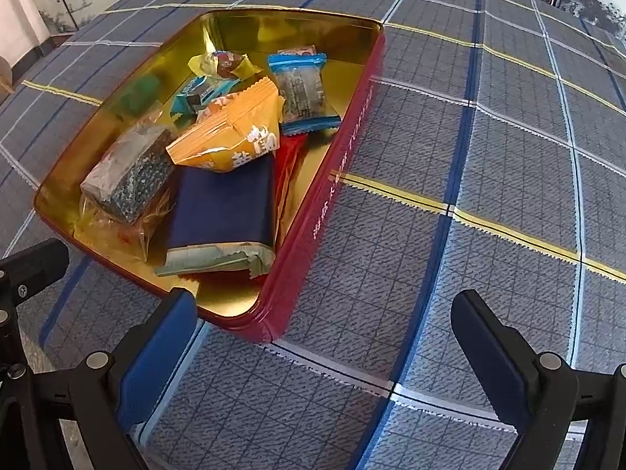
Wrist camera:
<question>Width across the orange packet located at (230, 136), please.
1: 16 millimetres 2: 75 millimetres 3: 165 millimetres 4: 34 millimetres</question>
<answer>4</answer>
